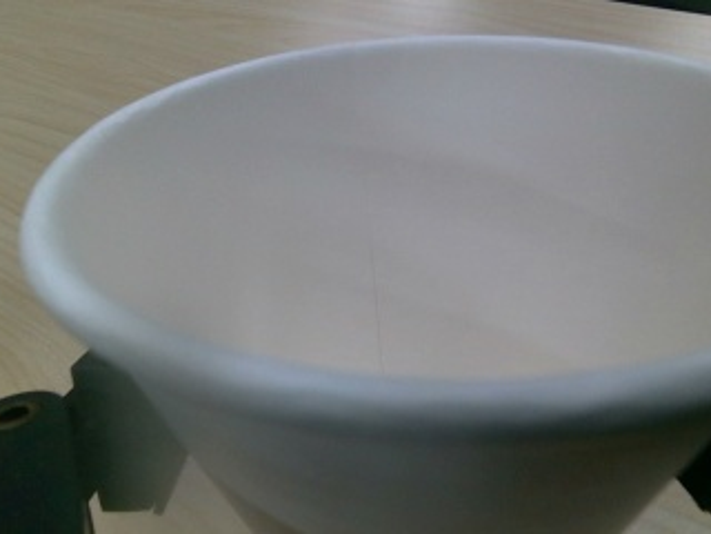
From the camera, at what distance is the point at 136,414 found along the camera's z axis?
0.227 ft

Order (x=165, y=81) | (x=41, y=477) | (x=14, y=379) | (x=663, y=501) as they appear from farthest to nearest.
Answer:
(x=165, y=81), (x=14, y=379), (x=663, y=501), (x=41, y=477)

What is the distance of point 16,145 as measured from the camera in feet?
0.808

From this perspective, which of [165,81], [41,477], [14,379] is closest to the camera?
[41,477]

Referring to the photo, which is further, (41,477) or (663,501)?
(663,501)

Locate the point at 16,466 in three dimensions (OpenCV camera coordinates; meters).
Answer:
(-0.039, 0.023, 0.056)

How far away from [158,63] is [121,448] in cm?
27.2

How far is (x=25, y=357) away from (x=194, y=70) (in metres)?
0.180

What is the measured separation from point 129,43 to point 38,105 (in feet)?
0.229

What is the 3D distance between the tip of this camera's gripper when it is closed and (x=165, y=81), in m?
0.227

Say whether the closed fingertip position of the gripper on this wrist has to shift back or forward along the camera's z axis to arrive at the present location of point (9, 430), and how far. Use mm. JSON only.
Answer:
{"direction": "back", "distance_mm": 50}

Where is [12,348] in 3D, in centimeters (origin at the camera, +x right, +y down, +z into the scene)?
(-12.4, 2.9, 17.5)

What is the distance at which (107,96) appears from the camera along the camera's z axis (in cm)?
26.6

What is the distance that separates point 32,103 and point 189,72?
8.8 centimetres

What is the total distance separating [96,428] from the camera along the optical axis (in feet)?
0.226

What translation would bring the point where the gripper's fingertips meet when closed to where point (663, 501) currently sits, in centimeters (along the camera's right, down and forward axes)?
(7.1, 5.4, 1.3)

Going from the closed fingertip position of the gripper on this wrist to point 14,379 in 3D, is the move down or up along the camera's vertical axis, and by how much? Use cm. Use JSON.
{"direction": "down", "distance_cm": 3.0}

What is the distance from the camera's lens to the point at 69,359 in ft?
0.559

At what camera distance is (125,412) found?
0.069m

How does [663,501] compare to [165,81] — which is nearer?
[663,501]

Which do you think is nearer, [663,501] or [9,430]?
[9,430]

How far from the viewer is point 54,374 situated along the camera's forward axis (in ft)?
0.547

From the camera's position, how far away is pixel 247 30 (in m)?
0.301

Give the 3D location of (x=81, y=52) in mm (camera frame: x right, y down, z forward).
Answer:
(-170, -133, 299)

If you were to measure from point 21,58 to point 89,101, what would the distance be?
7.9 centimetres

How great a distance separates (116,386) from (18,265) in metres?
0.167

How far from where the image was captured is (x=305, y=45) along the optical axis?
0.930 ft
